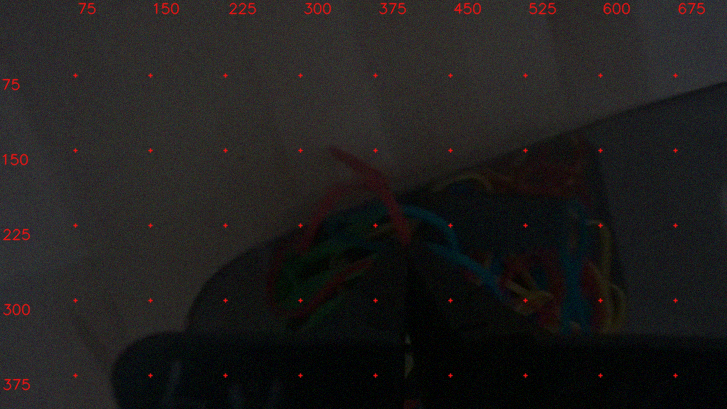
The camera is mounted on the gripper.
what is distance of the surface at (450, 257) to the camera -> 124 mm.
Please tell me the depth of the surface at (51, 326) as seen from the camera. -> 160 mm.
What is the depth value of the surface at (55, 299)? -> 158 mm.
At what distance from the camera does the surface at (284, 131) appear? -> 165 mm.
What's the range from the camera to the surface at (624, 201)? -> 193 mm.
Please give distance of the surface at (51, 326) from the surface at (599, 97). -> 278 mm.
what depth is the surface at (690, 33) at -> 188 mm.
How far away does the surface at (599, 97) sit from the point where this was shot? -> 185 mm.
